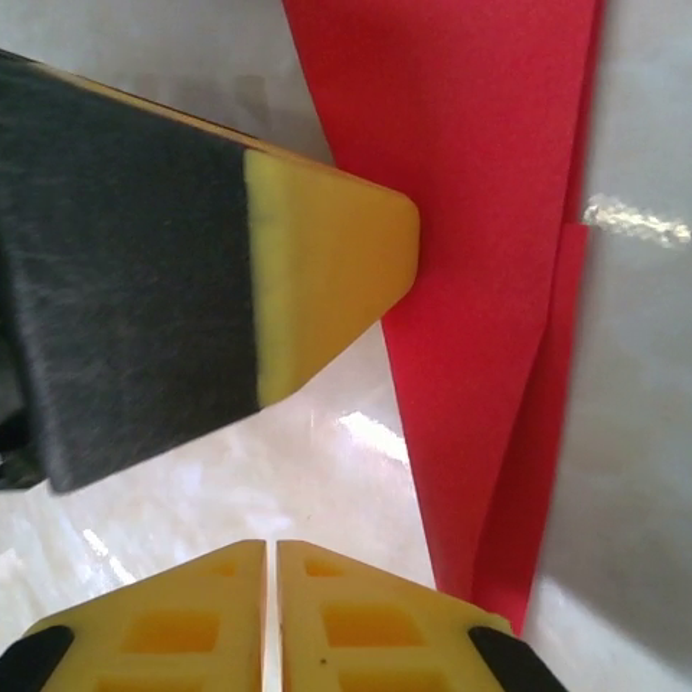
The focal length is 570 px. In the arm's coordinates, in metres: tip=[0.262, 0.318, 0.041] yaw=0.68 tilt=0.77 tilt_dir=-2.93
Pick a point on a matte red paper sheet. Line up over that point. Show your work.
Matte red paper sheet: pixel (450, 101)
Going straight down, the gripper lands at: (374, 506)
Error right in the image: about 0.016 m
Error up in the image: about 0.077 m
Image right, in the arm's axes = (cos(yaw), sin(yaw)) = (cos(0.68), sin(0.68)) = (0.778, 0.629)
Image up, in the arm's axes = (-sin(yaw), cos(yaw)) = (-0.629, 0.778)
Move = error right * image right + error up * image up = 0.016 * (0.778, 0.629) + 0.077 * (-0.629, 0.778) = (-0.036, 0.070) m
Goal = tip + move = (0.262, 0.318) + (-0.036, 0.070) = (0.226, 0.388) m
Distance to move = sqrt((-0.036)^2 + 0.070^2) = 0.079 m
Lined up before moving (within 0.02 m)? 0.079 >= 0.02, so no
